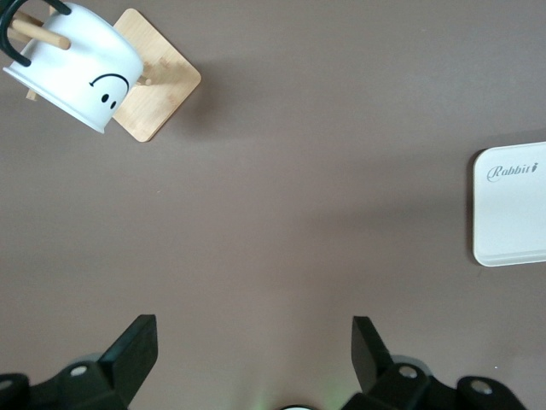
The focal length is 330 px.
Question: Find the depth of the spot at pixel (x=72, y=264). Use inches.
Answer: The depth is 25.3 inches.

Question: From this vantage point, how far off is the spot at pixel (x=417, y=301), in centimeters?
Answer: Around 64.3 centimeters.

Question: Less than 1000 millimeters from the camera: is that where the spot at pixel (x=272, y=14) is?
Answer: Yes

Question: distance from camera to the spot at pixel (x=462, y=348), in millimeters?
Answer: 660 millimeters or so.

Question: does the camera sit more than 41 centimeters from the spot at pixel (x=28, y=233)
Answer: Yes

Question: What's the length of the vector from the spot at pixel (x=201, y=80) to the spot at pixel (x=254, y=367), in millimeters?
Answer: Best guess: 567 millimeters.

